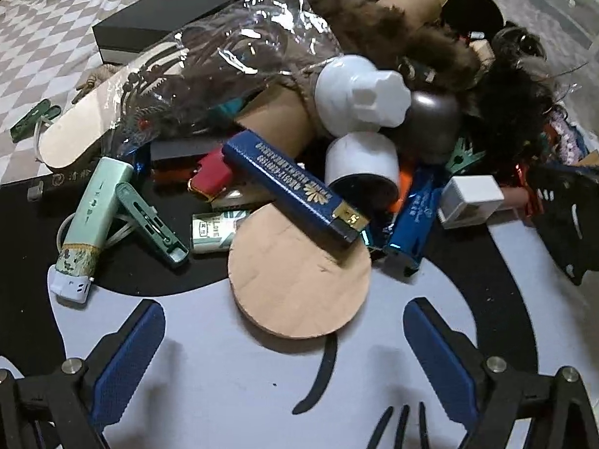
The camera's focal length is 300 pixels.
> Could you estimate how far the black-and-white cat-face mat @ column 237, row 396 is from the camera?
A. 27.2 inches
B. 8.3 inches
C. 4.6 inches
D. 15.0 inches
C
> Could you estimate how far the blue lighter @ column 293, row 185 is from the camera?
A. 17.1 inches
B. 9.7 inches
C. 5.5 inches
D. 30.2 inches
C
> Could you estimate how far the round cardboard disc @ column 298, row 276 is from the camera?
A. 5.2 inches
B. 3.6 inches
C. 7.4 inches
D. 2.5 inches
A
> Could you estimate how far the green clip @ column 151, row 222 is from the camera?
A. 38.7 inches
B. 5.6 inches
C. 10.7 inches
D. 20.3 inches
B
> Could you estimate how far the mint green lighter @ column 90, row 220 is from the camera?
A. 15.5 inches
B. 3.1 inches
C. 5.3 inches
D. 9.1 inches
C
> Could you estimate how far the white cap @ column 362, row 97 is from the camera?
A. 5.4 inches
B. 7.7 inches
A
